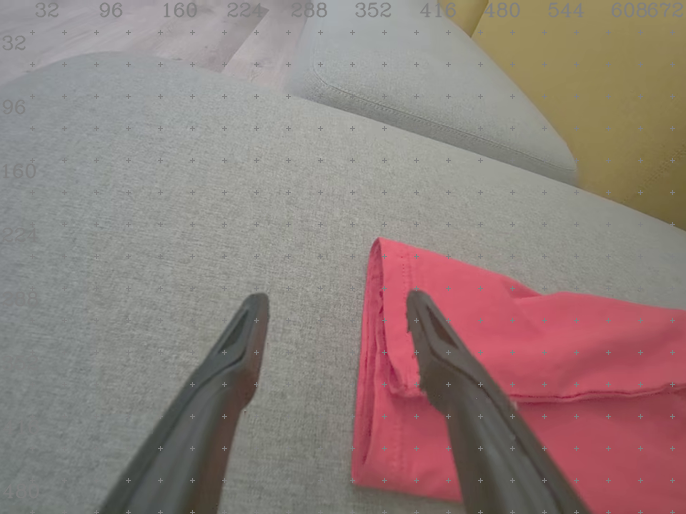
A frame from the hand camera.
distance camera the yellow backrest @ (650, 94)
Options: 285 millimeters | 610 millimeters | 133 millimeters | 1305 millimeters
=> 610 millimeters
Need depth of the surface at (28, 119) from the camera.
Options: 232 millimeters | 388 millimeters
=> 232 millimeters
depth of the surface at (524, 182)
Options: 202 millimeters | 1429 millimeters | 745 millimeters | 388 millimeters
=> 388 millimeters
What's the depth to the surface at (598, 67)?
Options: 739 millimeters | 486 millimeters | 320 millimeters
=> 739 millimeters
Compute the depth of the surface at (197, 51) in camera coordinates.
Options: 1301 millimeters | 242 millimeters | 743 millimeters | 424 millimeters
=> 1301 millimeters
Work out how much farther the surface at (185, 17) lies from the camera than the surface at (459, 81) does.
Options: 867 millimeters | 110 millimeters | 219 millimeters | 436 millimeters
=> 867 millimeters
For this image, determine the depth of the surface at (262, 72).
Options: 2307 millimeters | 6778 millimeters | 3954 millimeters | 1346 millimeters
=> 1346 millimeters
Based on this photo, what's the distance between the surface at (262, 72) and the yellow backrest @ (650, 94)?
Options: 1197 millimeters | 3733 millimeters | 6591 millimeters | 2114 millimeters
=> 1197 millimeters
